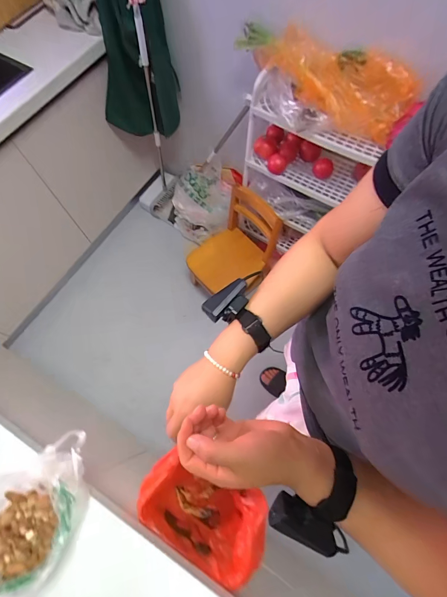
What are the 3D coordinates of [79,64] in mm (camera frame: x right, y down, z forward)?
(-494, -802, 1038)

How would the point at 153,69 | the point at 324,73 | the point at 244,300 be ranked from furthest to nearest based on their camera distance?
the point at 153,69 → the point at 324,73 → the point at 244,300

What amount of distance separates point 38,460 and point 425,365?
62.1 centimetres

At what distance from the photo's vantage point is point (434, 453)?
0.692ft

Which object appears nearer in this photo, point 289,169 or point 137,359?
point 289,169

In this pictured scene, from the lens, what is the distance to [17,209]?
1317mm

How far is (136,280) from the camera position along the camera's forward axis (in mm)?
1964

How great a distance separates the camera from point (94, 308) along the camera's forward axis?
1.870 m

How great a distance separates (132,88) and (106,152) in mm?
370

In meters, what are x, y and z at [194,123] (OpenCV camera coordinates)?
(-0.118, -0.718, 1.239)

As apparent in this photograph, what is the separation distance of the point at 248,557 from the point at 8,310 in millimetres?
1461

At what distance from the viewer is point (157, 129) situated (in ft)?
4.920

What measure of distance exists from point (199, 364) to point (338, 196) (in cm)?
89.5

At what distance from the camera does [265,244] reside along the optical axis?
1525 millimetres

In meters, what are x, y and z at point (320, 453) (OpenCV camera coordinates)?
(0.101, 0.162, 0.316)

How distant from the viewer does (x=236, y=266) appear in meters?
1.429

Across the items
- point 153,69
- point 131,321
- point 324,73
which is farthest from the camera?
point 131,321

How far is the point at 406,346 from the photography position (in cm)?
24.4

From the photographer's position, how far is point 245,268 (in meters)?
1.430

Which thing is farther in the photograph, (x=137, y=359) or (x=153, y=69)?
(x=137, y=359)

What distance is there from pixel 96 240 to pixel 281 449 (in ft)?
5.441

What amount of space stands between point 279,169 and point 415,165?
0.878 m

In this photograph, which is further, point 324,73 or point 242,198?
point 242,198
